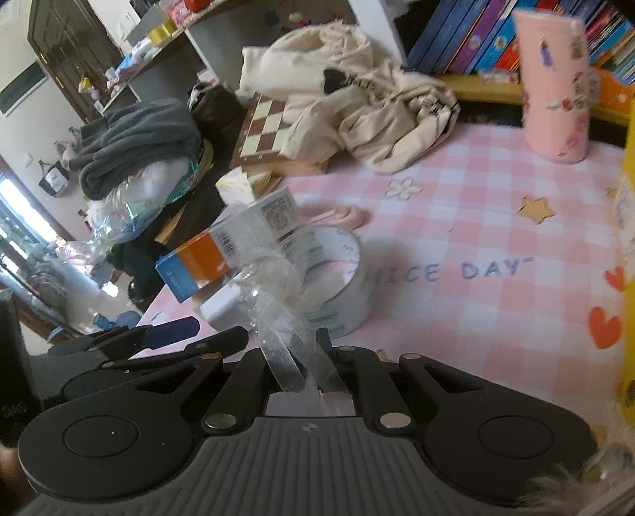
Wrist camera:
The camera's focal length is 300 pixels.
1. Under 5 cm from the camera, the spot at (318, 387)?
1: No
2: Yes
1
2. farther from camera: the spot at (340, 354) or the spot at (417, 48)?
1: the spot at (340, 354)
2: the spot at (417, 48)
2
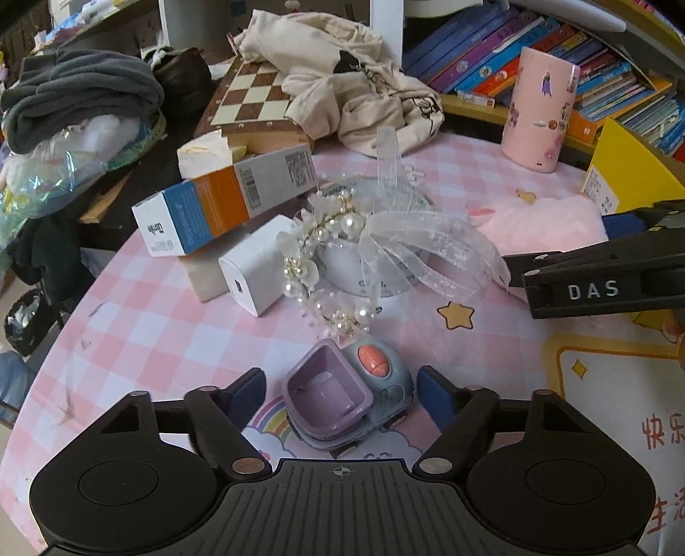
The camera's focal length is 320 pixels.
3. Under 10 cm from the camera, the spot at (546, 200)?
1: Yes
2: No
2
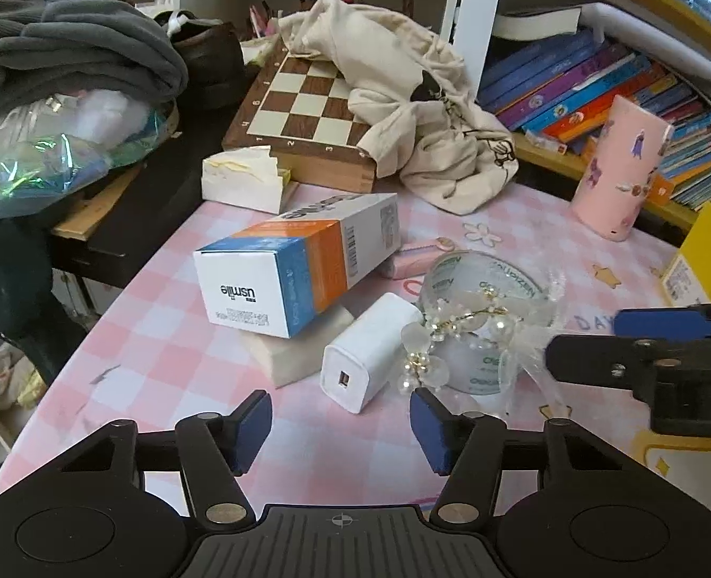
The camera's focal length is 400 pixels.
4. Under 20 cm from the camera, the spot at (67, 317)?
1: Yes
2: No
2
